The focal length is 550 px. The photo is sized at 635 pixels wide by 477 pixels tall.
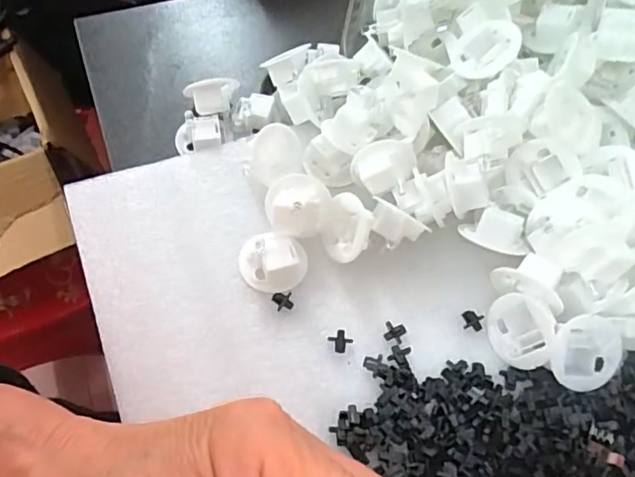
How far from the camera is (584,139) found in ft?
0.866

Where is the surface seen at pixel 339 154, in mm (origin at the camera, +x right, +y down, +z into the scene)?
(11, -43, 290)

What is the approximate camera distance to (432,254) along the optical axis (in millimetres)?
278

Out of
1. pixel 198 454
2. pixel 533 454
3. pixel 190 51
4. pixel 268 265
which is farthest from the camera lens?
pixel 190 51

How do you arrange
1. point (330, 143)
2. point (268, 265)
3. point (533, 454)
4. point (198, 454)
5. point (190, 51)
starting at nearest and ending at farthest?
point (198, 454) < point (533, 454) < point (268, 265) < point (330, 143) < point (190, 51)

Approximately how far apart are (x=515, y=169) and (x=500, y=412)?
0.117 metres

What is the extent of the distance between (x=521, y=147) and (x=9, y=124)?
0.615m

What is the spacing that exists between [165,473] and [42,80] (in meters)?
0.628

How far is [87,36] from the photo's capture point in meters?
0.352

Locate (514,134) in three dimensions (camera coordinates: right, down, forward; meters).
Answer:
(0.090, -0.048, 0.265)

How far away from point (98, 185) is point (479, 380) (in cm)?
21.0

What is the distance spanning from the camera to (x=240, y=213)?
0.933 feet

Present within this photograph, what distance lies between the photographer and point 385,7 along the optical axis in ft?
1.056

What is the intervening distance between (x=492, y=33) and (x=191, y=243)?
7.21 inches

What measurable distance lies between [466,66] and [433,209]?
0.076 meters

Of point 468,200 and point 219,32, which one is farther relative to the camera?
point 219,32

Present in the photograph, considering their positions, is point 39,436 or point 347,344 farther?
point 347,344

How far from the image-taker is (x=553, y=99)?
260 millimetres

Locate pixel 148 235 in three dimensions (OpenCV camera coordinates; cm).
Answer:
(-8.6, -0.2, 27.3)

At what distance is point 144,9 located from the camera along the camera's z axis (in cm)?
37.1

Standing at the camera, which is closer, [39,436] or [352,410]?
[39,436]

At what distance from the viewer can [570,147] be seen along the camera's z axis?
25.6 cm

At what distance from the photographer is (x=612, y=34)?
281 millimetres
